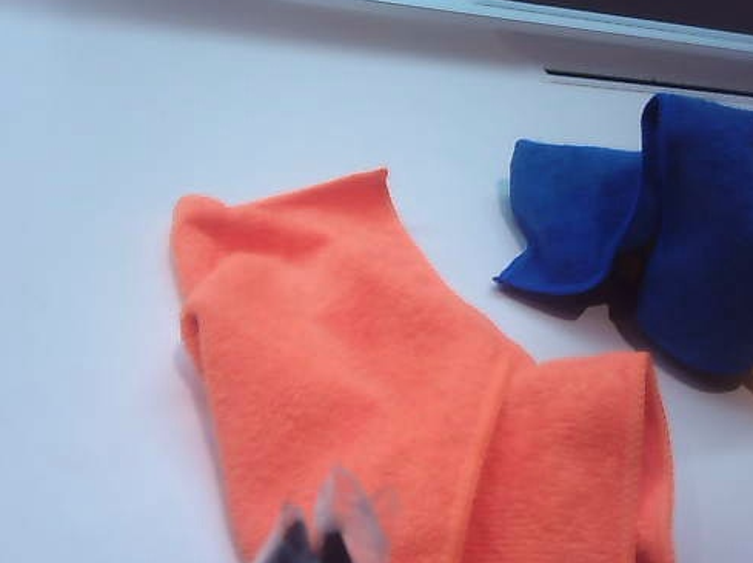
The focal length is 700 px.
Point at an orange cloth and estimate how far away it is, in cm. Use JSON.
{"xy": [341, 356], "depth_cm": 27.6}
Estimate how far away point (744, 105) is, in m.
0.667
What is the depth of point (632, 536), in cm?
20.8
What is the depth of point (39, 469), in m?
0.232
